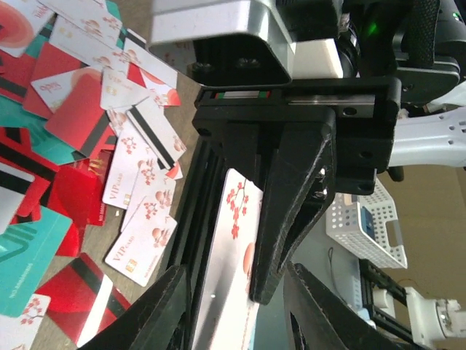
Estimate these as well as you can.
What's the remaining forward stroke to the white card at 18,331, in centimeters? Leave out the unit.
7.5
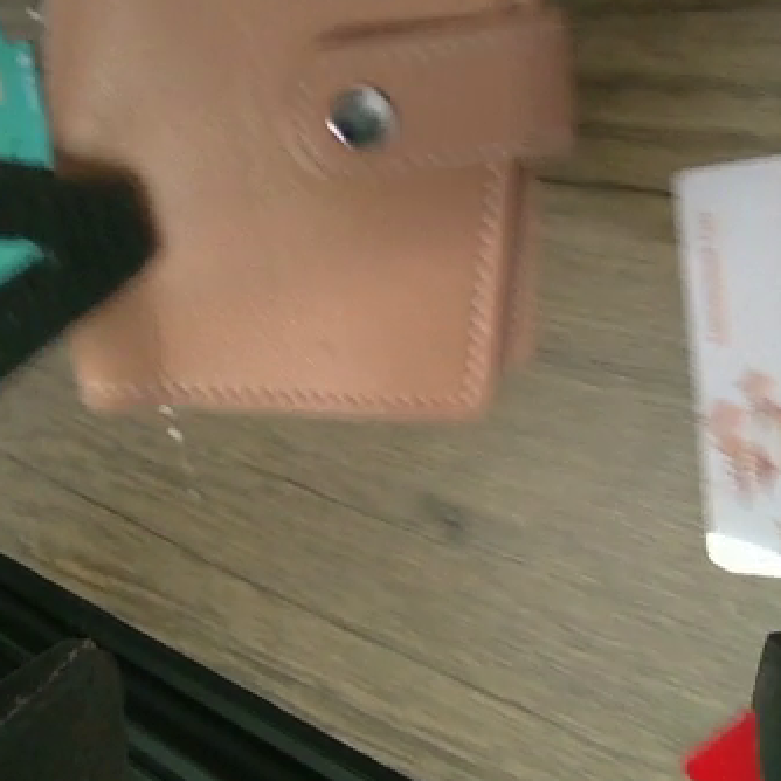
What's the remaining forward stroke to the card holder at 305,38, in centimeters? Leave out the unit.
7.3
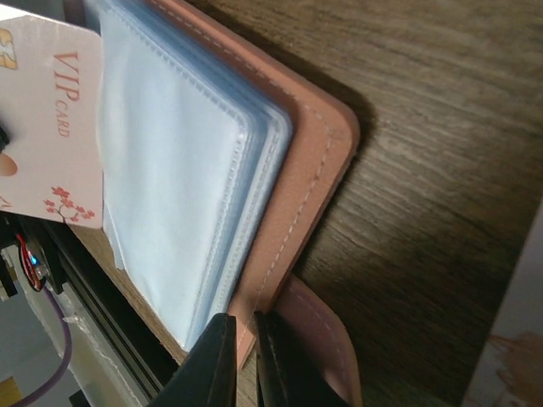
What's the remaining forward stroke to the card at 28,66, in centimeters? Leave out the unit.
3.3
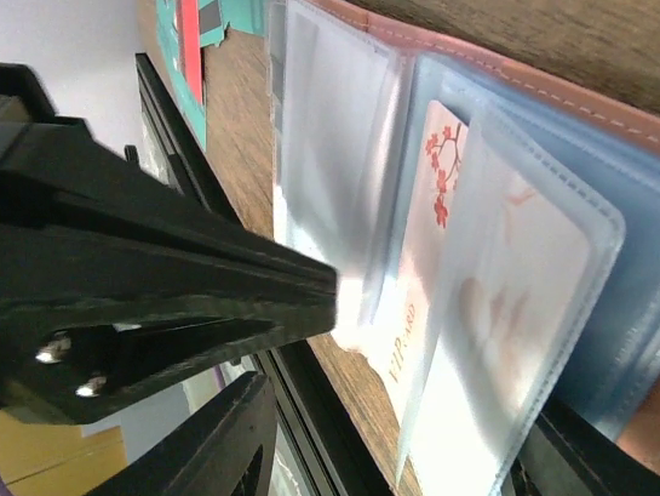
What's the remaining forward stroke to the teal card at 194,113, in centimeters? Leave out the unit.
26.1
